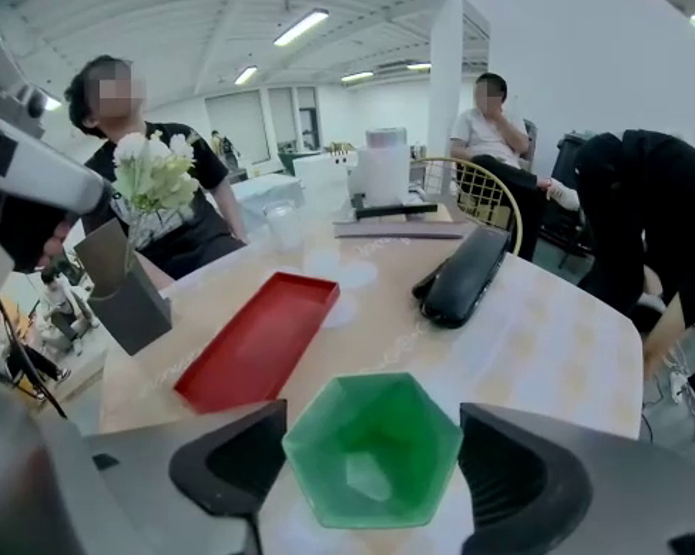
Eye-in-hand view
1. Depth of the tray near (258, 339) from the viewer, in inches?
9.0in
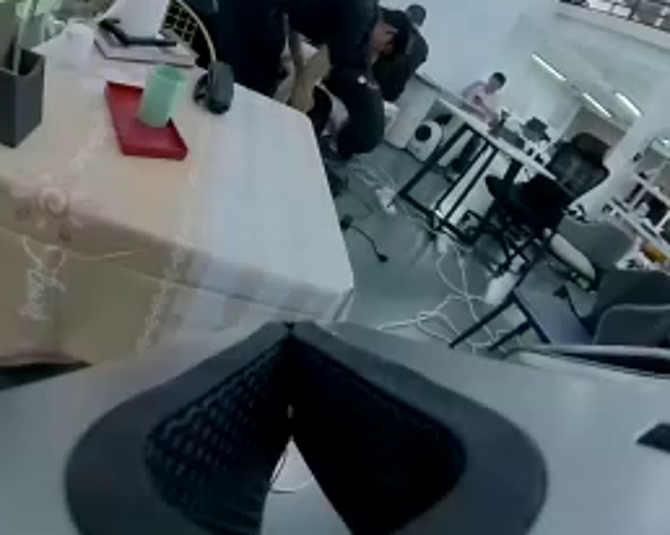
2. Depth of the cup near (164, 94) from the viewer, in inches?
20.6in
